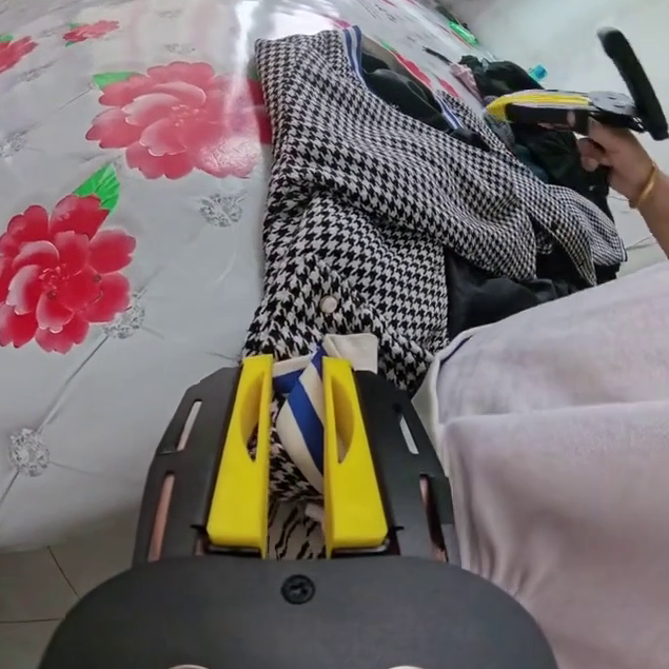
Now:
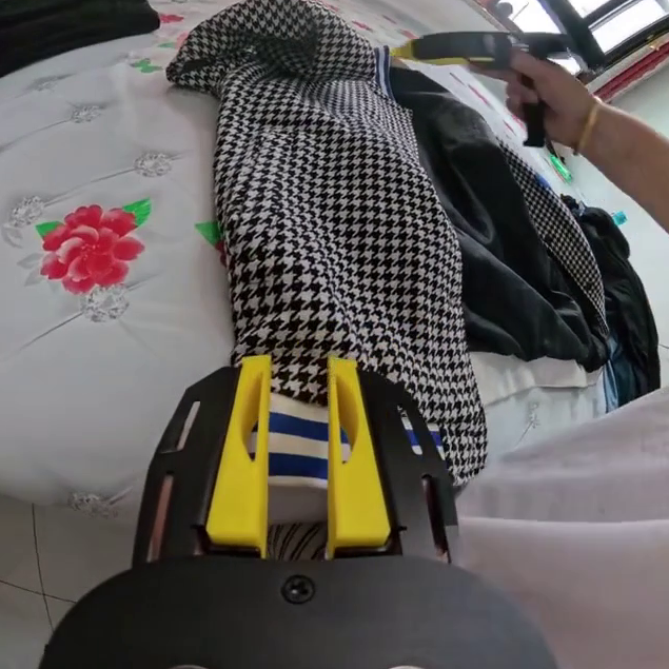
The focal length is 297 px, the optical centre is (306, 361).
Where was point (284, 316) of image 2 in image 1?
moved
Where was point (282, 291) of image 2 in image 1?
moved
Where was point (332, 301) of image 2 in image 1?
moved
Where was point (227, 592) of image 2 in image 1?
on the gripper
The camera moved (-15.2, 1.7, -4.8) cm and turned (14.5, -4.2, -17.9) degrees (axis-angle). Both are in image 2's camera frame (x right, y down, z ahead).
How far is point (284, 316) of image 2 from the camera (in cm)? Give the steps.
Match in image 1: it moved, so can't triangulate
Depth by eye: about 18.8 cm
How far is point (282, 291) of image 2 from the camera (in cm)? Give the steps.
Match in image 1: it moved, so can't triangulate
Depth by eye: about 18.8 cm
